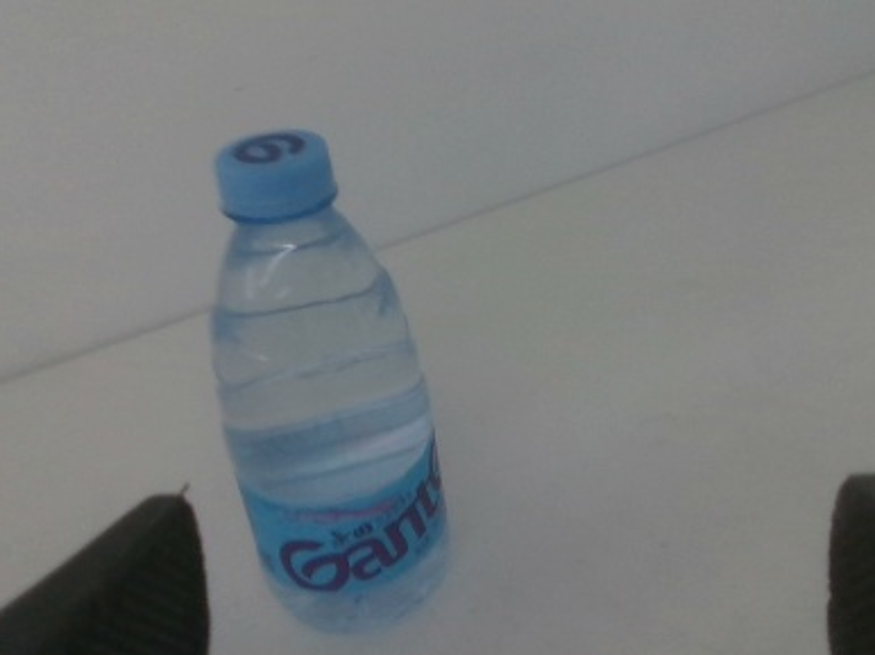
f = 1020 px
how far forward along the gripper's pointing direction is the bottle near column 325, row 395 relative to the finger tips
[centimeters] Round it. 16
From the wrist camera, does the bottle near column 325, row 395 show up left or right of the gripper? left
